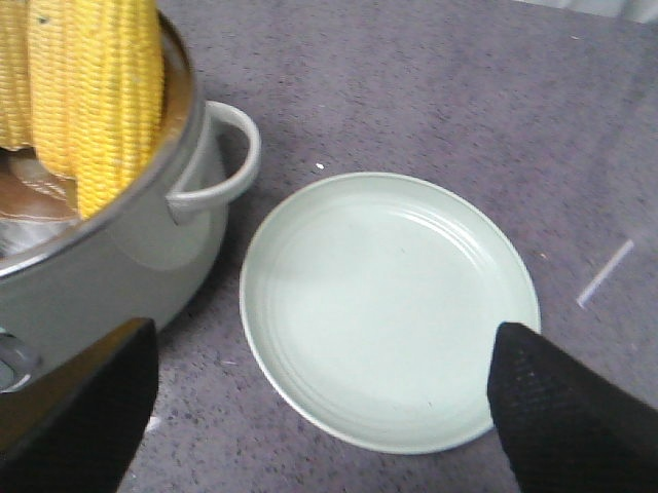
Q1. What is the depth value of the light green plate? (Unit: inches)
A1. about 14.2 inches

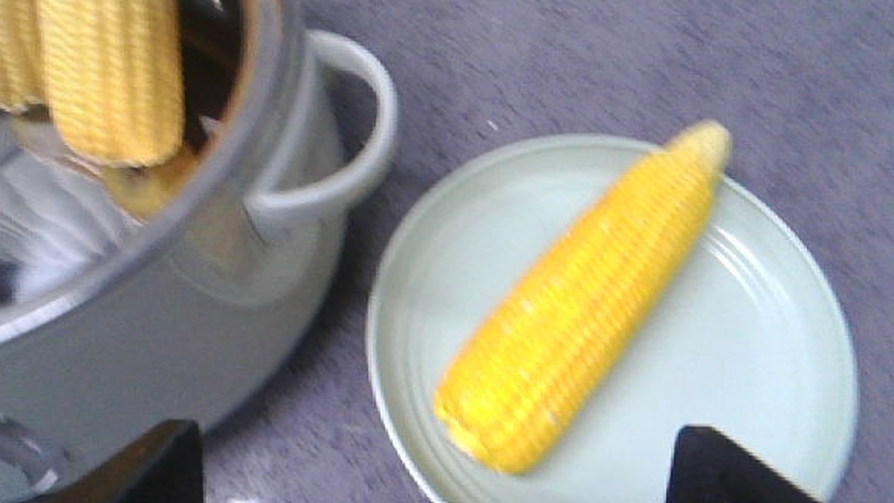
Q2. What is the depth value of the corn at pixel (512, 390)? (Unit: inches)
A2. about 11.1 inches

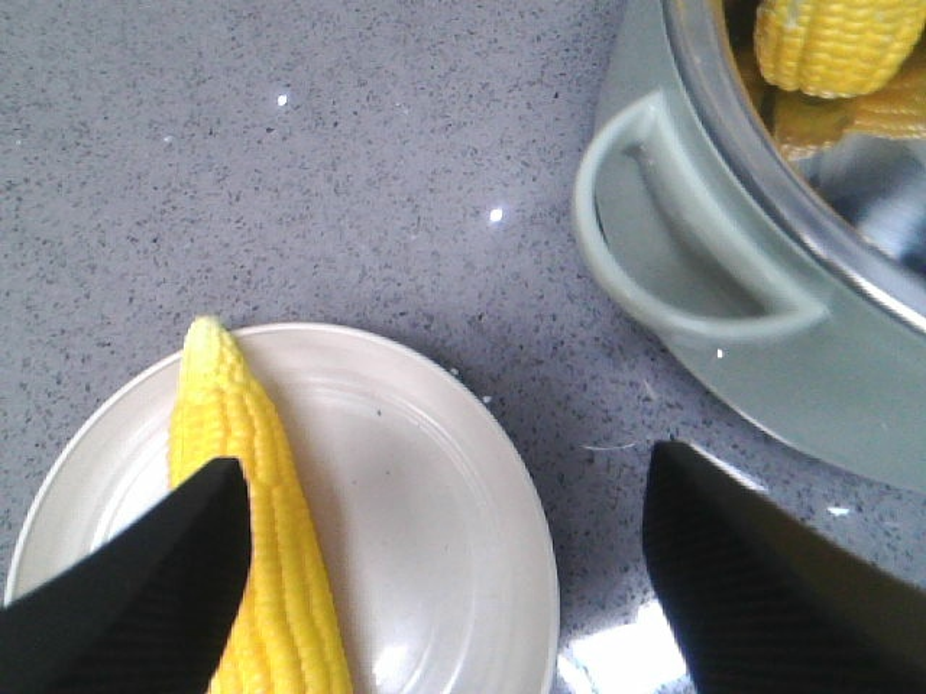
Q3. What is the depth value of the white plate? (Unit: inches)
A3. about 10.6 inches

